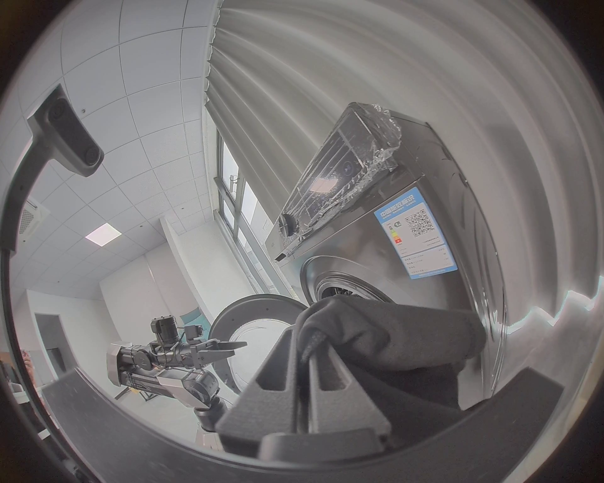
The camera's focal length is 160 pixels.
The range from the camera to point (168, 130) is 143 cm.
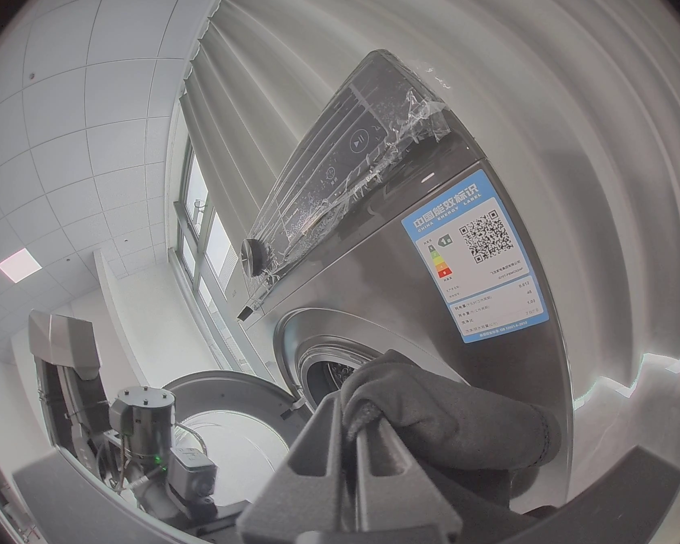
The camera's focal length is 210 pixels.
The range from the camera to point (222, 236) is 205 cm.
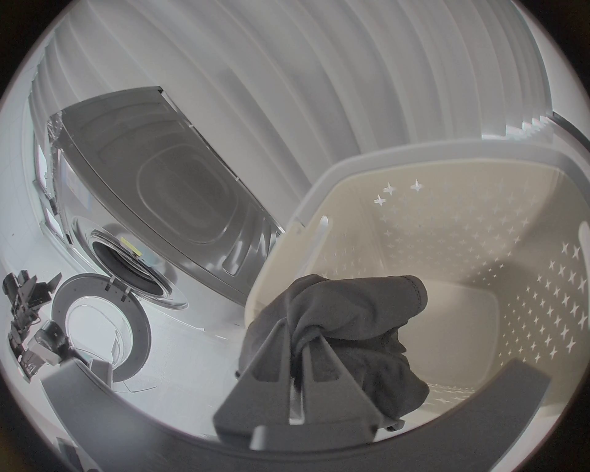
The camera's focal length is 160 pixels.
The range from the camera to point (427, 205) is 19 cm.
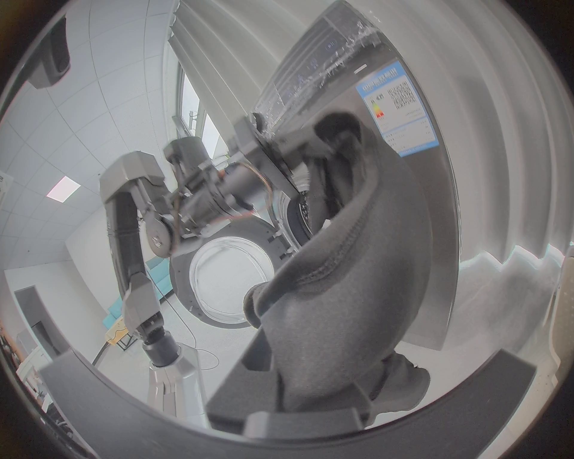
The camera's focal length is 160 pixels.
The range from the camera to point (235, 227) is 49 cm.
